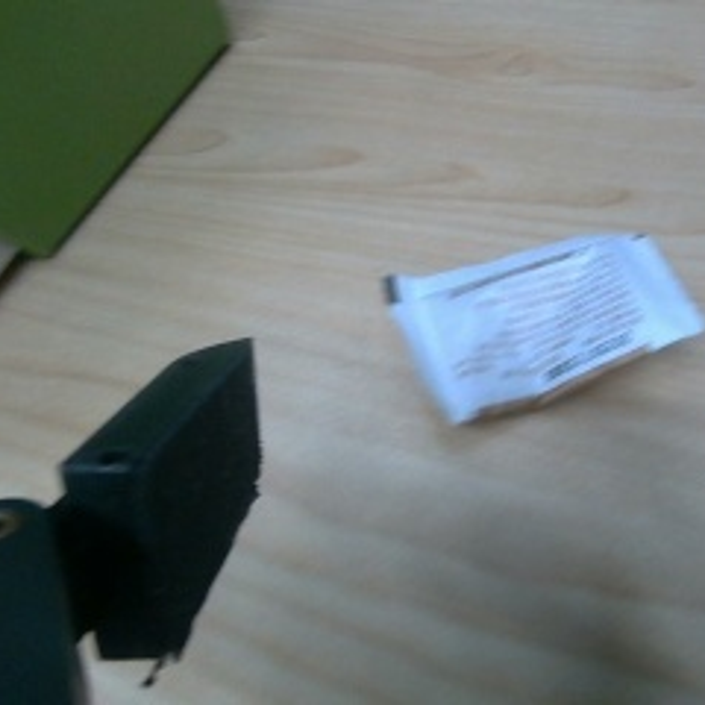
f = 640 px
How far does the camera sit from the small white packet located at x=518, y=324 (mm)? 151
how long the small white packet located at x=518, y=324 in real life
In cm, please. 6.5
